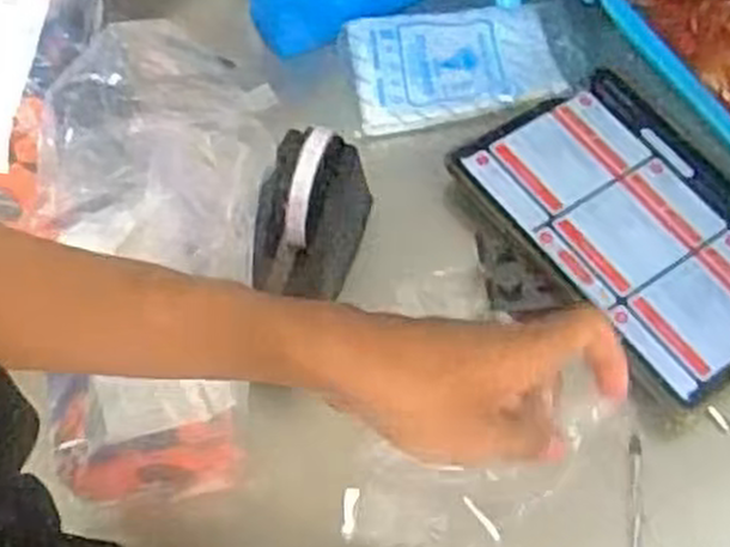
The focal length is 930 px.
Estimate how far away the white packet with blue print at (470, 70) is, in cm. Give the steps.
Endpoints: (353, 82), (548, 43)
Real span ≈ 15.5 cm
Apparent span = √((548 - 353)² + (82 - 43)²) = 199 px
Distance from the camera = focal length · real span / apparent span = 930 · 15.5 / 199 = 72.4 cm
